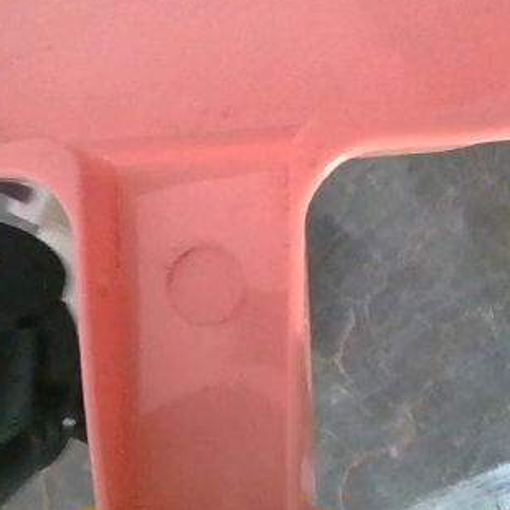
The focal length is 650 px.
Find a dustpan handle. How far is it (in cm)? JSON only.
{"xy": [192, 288], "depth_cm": 7.2}
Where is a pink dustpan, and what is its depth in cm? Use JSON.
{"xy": [174, 66], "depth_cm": 10.7}
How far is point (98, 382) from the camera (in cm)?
7.0
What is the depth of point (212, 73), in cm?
10.7
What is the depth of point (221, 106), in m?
0.106
